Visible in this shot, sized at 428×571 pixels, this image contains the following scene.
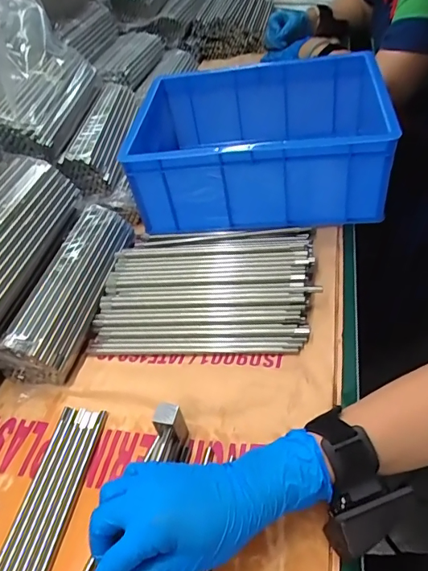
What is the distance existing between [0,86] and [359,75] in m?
0.516

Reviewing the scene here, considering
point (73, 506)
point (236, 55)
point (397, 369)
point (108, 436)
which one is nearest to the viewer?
point (73, 506)

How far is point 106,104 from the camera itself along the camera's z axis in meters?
0.709

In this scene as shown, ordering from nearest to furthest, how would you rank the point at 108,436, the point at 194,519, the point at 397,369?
1. the point at 194,519
2. the point at 108,436
3. the point at 397,369

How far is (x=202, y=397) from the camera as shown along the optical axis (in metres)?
0.449

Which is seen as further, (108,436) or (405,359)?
(405,359)

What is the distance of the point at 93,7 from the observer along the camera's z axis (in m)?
1.041

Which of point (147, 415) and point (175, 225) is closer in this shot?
point (147, 415)

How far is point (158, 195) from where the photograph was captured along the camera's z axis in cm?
60.9

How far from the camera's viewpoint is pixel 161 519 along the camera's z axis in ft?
1.003

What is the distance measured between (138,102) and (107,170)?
0.272 m

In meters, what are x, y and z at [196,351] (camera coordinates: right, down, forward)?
(-0.019, 0.071, 0.496)

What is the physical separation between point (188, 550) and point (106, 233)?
0.399 metres

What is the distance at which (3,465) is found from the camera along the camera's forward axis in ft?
1.426

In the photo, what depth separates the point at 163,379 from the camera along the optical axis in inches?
18.70

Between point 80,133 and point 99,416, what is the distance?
418mm

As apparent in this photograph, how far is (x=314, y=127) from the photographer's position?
764 millimetres

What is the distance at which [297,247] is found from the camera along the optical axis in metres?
0.550

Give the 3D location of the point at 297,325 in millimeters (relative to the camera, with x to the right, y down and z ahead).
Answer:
(89, 42, 488)

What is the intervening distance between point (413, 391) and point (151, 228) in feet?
1.367

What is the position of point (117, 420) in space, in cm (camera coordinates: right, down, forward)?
(-9.6, 13.3, 45.2)

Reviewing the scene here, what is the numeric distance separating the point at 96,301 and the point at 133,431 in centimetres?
16.7

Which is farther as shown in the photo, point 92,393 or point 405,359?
point 405,359
